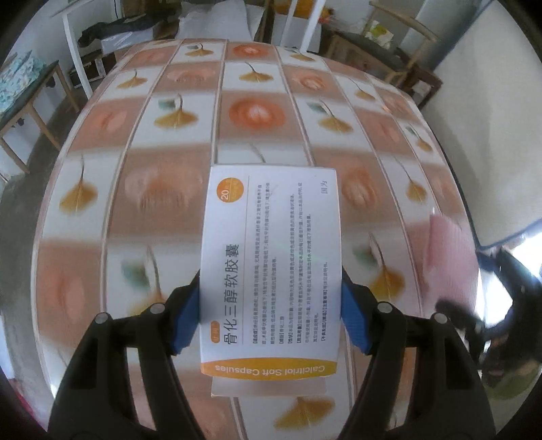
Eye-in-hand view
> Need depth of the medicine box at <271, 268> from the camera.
About 9.6 cm from the camera.
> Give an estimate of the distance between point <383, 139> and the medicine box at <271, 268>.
roughly 26.7 cm
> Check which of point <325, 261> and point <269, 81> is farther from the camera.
That's point <269, 81>.
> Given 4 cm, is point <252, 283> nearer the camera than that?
no
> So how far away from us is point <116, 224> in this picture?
Its depth is about 14.1 cm.
